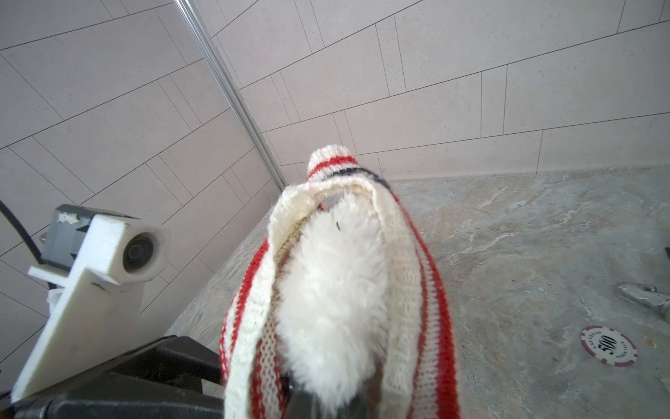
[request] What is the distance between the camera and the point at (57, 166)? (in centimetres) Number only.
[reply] 47.4
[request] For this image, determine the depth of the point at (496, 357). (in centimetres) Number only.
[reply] 28.8
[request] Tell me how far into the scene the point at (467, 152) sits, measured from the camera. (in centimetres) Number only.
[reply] 52.9
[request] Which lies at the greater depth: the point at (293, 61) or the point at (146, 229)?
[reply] point at (293, 61)
